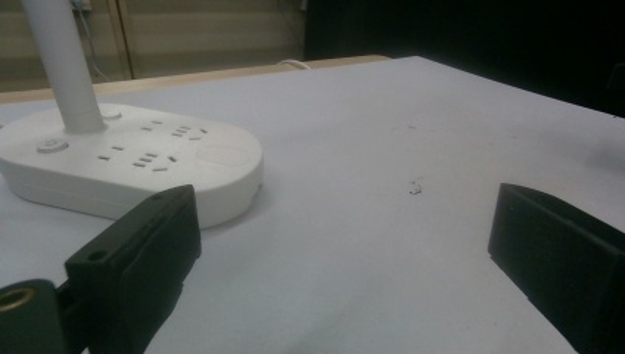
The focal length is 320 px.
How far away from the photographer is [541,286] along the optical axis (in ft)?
0.243

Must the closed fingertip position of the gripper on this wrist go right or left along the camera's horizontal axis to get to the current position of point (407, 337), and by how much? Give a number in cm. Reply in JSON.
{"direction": "right", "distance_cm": 3.6}

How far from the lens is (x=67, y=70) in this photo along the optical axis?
19.4 centimetres

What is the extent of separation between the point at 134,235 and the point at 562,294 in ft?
0.301

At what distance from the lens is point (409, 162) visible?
296 mm

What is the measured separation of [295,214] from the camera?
219mm

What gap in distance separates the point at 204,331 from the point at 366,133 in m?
0.249

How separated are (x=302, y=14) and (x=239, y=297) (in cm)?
178.5

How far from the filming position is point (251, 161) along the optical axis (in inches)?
8.43

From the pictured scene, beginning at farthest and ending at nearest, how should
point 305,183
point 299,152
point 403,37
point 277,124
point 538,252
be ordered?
point 403,37 → point 277,124 → point 299,152 → point 305,183 → point 538,252

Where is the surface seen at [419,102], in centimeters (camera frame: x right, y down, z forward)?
(15.0, -10.2, 44.0)

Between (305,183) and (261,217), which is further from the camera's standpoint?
(305,183)

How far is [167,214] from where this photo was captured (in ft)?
0.247

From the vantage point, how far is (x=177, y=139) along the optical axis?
0.741 feet

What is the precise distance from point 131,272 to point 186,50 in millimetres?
1500

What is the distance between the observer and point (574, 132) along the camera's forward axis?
1.359 ft

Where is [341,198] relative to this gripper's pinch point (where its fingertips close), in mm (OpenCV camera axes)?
(12, 10, 127)

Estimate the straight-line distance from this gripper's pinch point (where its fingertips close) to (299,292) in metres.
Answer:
0.079

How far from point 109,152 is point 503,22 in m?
0.966

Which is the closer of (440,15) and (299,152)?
(299,152)

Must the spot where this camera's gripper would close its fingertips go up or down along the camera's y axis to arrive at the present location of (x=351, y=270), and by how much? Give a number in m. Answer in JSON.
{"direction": "down", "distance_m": 0.048}

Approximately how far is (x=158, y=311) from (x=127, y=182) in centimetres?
13.5

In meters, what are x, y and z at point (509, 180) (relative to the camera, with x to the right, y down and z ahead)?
(0.182, 0.004, 0.291)

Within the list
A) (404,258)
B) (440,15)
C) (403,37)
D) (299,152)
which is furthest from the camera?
(403,37)

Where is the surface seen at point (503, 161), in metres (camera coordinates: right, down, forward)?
(0.195, -0.015, 0.321)

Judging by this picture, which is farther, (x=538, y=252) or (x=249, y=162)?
(x=249, y=162)

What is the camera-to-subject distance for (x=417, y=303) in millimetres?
170
